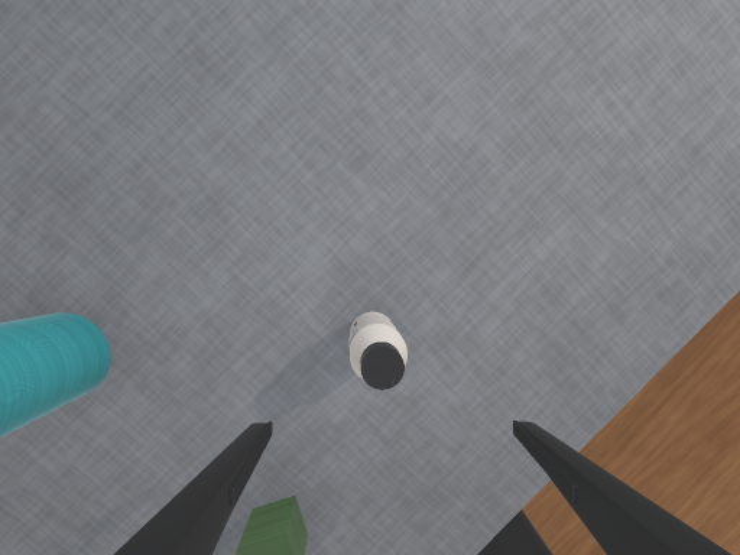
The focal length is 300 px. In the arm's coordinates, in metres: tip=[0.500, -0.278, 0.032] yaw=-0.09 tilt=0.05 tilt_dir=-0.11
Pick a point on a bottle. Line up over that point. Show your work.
Bottle: pixel (379, 353)
Where the gripper would land: (368, 332)
Gap right in the picture ≈ 0.006 m
Gap up in the picture ≈ -0.009 m
Picture right, in the arm's axes = (cos(yaw), sin(yaw)) = (cos(-0.09), sin(-0.09)) = (0.996, -0.090)
Picture up, in the arm's axes = (-sin(yaw), cos(yaw)) = (0.090, 0.996)
Move = gap right × picture right + gap up × picture up = 0.006 × (0.996, -0.090) + (-0.009) × (0.090, 0.996) = (0.005, -0.010) m
New position = tip + move = (0.500, -0.278) + (0.005, -0.010) = (0.505, -0.288) m
Distance to move = √(0.005² + (-0.010)²) = 0.011 m
Lined up to begin with (within 0.02 m)? 0.011 < 0.02, so yes
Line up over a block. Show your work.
Block: pixel (275, 529)
Where the gripper would land: (368, 332)
Gap right in the picture ≈ -0.081 m
Gap up in the picture ≈ -0.186 m
Picture right, in the arm's axes = (cos(yaw), sin(yaw)) = (cos(-0.09), sin(-0.09)) = (0.996, -0.090)
Picture up, in the arm's axes = (-sin(yaw), cos(yaw)) = (0.090, 0.996)
Move = gap right × picture right + gap up × picture up = -0.081 × (0.996, -0.090) + (-0.186) × (0.090, 0.996) = (-0.097, -0.178) m
New position = tip + move = (0.500, -0.278) + (-0.097, -0.178) = (0.403, -0.456) m
Distance to move = √((-0.097)² + (-0.178)²) = 0.203 m
Lined up to begin with (within 0.02 m)? 0.203 ≥ 0.02, so no
